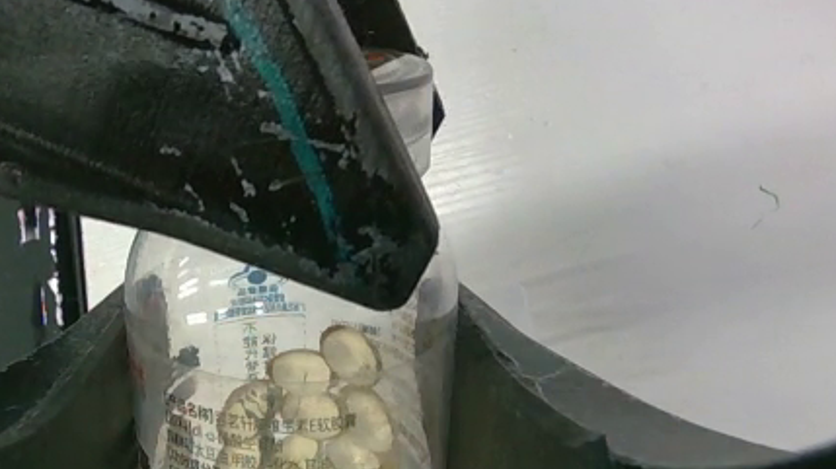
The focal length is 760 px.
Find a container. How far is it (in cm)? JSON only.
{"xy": [295, 403], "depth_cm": 10.0}
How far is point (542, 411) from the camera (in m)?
0.082
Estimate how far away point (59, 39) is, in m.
0.073
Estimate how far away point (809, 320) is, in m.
0.285
